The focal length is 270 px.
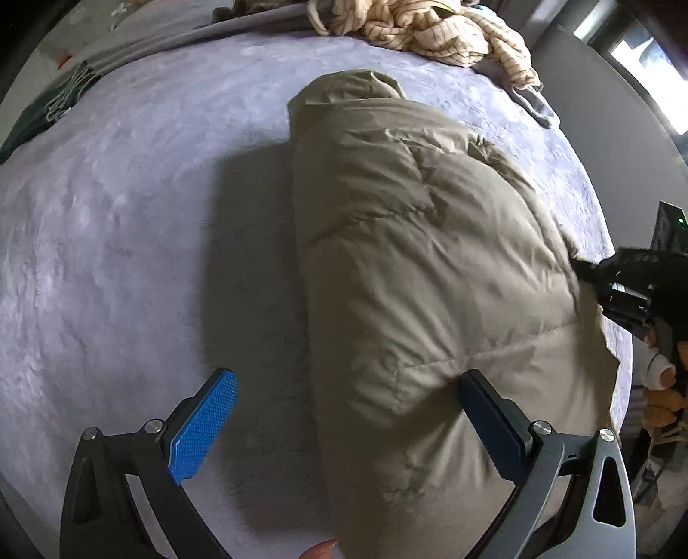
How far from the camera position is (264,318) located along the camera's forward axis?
20.3 centimetres

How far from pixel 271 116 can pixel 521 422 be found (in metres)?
0.361

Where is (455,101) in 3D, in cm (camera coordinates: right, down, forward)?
(19.0, -32.8, 33.6)

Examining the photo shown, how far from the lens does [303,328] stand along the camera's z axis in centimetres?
20.5

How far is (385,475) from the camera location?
9.9 centimetres

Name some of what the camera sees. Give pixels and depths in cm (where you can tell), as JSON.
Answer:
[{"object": "soft purple blanket", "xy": [128, 237], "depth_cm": 20.1}, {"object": "puffy tan coat", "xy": [430, 267]}, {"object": "striped cream cloth", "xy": [430, 30]}]

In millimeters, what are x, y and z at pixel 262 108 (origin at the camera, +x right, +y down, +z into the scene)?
(-103, -236, 266)

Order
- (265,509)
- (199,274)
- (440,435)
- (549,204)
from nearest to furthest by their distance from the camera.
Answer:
(440,435), (265,509), (199,274), (549,204)

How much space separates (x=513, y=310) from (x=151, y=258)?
0.287 metres

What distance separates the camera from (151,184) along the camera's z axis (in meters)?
0.216

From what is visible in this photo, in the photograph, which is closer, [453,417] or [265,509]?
[453,417]

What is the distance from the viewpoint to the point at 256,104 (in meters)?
0.266

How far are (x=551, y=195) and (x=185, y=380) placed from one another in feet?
1.746

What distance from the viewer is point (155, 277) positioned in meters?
0.200

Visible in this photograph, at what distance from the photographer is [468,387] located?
0.098m

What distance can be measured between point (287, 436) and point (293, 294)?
11.3cm

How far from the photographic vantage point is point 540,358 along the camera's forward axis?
11.9 centimetres

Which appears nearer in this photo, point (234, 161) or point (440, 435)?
point (440, 435)
